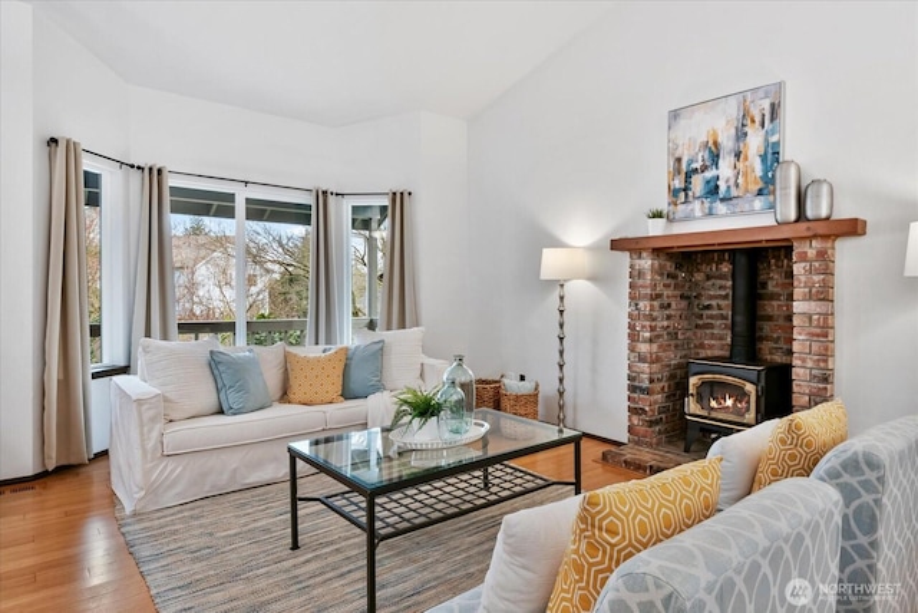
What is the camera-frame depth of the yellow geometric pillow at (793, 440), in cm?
170.7
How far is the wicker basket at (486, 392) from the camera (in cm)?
500.4
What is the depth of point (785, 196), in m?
3.391
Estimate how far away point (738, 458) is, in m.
1.767
